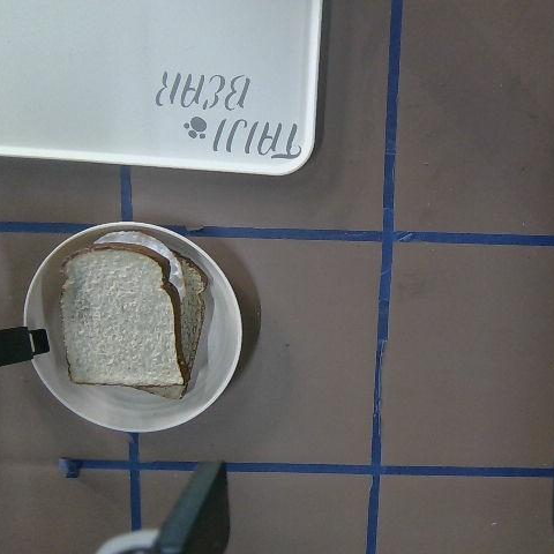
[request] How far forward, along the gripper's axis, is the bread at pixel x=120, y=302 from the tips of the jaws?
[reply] Roughly 30.5 cm.
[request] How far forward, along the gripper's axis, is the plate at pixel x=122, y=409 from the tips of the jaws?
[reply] Roughly 34.3 cm.
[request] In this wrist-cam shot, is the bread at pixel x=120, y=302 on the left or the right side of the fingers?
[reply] Should be left.
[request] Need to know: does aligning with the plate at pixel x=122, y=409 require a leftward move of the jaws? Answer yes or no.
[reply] yes
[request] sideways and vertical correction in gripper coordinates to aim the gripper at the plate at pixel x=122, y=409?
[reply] Move 22.8 cm to the left and 10.8 cm down.
